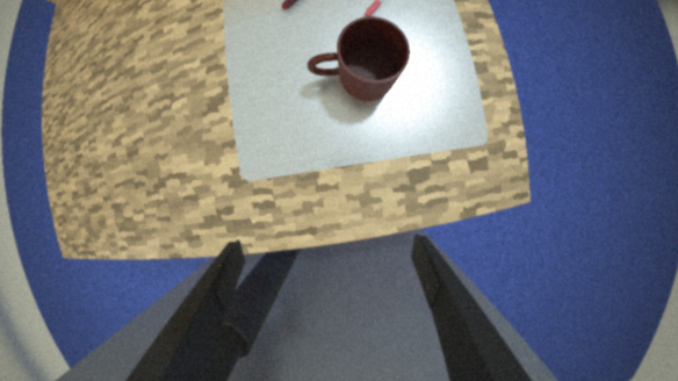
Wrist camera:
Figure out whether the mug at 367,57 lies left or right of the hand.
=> right
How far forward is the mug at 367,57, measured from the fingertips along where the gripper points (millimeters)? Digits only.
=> 287
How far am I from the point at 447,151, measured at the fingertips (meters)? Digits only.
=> 0.298
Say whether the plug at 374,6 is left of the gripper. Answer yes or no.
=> No
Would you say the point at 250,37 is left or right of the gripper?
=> left
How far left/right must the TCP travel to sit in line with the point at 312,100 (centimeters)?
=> left: 2.1
